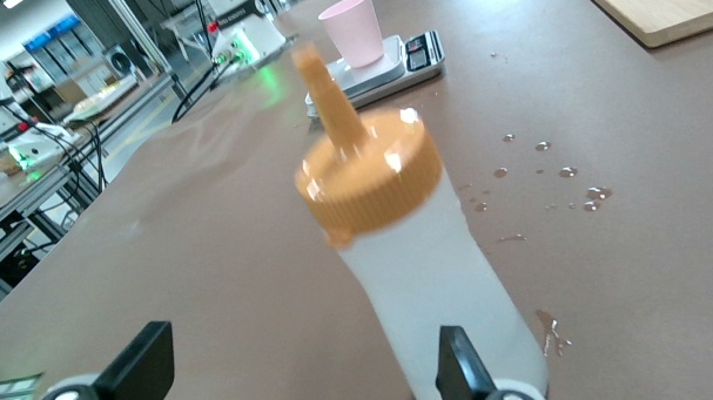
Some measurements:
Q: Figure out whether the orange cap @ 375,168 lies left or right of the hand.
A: right
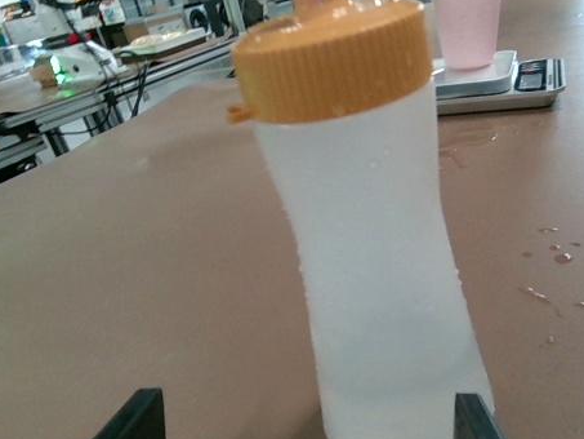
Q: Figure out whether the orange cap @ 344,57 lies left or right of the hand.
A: right
